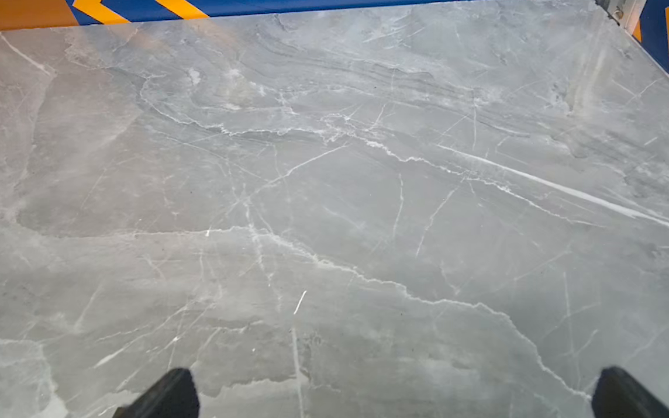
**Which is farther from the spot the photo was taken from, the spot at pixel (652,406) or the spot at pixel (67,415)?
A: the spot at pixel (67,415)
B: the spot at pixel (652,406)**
A

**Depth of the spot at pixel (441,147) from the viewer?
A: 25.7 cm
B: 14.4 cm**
A

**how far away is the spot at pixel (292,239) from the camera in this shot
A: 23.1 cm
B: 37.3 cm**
A

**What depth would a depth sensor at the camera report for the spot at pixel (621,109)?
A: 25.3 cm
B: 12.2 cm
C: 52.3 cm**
A

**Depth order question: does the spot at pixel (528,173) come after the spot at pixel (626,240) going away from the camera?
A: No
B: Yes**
B

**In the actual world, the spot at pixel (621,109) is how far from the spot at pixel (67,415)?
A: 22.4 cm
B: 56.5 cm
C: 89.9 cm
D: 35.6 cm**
D

